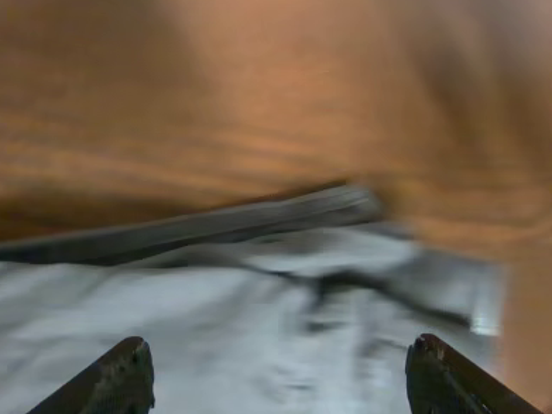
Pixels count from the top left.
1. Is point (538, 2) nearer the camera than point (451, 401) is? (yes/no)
No
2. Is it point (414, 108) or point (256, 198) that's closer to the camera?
Point (256, 198)
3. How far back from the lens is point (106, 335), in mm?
215 mm
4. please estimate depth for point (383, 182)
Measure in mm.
312 mm
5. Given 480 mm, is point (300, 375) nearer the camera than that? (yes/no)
Yes
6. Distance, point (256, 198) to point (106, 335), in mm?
104 mm
